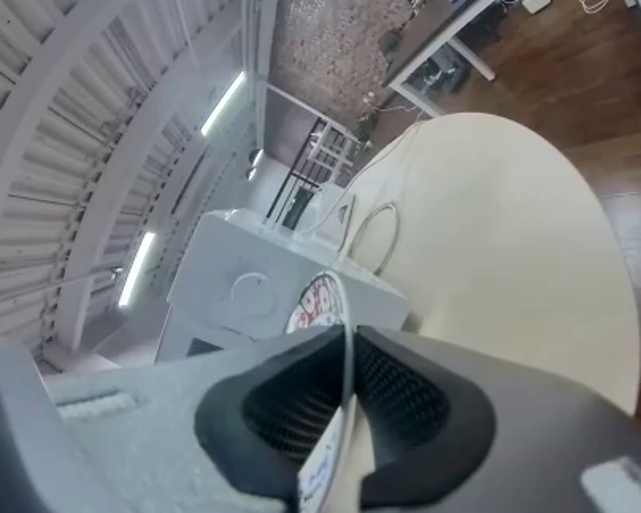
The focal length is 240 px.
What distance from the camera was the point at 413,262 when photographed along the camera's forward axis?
325 mm

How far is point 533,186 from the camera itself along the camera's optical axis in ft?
0.571

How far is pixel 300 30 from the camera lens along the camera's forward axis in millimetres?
2608

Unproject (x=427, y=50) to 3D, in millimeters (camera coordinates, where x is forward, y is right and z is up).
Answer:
(693, 422, 830)

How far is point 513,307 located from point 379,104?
14.231 feet

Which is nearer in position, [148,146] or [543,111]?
[543,111]

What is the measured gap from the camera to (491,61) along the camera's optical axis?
3.992 feet

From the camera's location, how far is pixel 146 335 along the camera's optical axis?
376.3 cm

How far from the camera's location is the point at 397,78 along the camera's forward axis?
0.931 m

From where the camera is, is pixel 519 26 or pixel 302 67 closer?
pixel 519 26

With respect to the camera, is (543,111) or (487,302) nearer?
(487,302)

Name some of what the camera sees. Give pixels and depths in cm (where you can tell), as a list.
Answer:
- turntable plate (313, 305)
- pale tabletop (519, 242): 18.0 cm
- microwave (243, 288): 21.9 cm

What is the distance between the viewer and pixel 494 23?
1.200 m

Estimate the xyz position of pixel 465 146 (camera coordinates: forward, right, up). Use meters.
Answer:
(0.290, 0.214, 0.157)

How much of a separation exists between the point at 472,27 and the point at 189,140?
462.2cm

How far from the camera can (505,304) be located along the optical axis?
0.587 feet

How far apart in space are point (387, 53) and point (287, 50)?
1818mm

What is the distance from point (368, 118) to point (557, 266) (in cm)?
421.7
